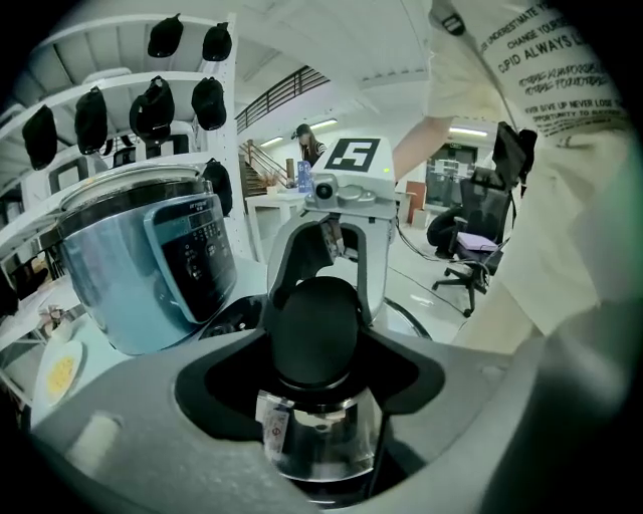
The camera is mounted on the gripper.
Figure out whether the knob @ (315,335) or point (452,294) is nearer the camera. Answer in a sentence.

Depth-wise, of point (452,294) and the knob @ (315,335), the nearer is the knob @ (315,335).

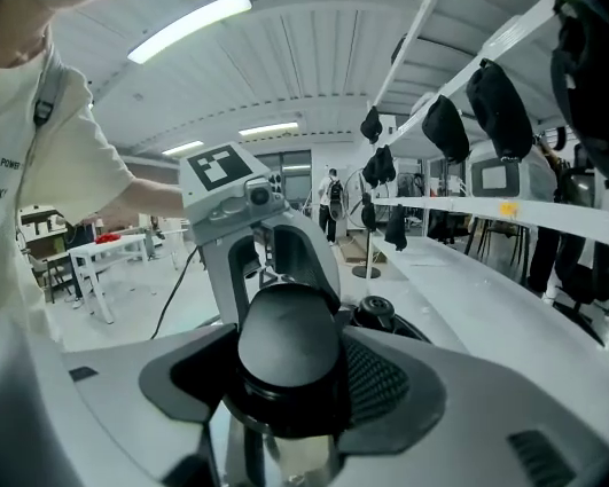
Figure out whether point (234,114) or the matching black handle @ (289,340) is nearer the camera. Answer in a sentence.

Depth-wise, of the matching black handle @ (289,340) and point (234,114), the nearer is the matching black handle @ (289,340).

